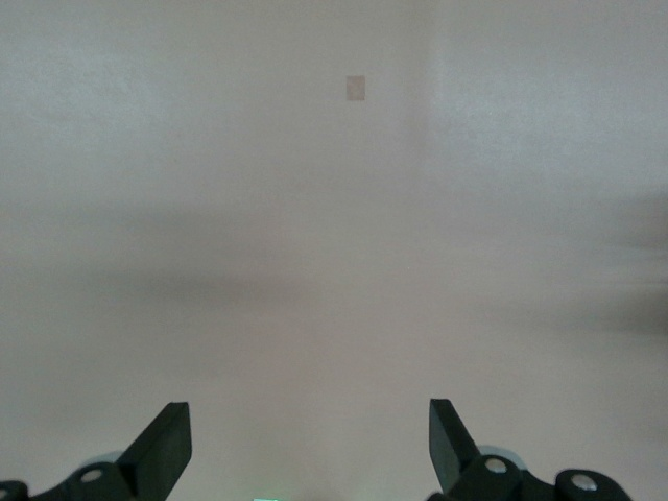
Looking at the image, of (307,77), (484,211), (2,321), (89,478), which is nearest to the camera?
(89,478)

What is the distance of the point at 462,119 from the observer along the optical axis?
0.52 metres

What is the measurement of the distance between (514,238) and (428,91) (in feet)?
0.75

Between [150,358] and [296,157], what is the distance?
36.4 cm

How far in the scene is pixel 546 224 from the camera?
547 mm

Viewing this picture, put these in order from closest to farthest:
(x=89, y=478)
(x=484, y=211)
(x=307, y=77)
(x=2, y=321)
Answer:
1. (x=89, y=478)
2. (x=307, y=77)
3. (x=484, y=211)
4. (x=2, y=321)

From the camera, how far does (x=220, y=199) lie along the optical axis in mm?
541

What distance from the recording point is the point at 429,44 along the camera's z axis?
19.57 inches

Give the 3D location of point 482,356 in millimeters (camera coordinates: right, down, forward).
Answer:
(213, 149, 591)

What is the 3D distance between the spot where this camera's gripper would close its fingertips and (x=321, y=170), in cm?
40.7

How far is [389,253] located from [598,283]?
0.30 m

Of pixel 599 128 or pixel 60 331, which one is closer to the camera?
pixel 599 128

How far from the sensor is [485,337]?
0.58 meters

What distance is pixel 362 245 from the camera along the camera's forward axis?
555 mm

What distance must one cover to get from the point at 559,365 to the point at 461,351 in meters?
0.15

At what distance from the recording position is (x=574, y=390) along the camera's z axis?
60.3 cm

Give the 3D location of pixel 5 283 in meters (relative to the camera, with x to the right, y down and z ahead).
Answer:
(-0.470, 0.040, 0.568)

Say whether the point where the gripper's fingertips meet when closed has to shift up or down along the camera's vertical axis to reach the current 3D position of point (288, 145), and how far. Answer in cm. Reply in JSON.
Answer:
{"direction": "up", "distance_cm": 20.4}

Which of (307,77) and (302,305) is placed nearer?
(307,77)

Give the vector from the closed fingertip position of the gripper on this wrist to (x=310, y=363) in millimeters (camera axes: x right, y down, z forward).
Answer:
(-29, 98, 431)

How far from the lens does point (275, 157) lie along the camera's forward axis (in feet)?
1.73

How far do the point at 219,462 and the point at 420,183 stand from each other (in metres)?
0.53

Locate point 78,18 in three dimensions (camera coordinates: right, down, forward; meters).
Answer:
(-0.317, -0.290, 0.492)

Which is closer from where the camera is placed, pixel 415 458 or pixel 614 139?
pixel 614 139

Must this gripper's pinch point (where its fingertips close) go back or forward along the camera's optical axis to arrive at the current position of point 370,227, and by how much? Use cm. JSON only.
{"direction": "forward", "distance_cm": 38.4}

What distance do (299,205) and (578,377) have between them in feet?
1.59

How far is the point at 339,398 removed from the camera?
0.61 m
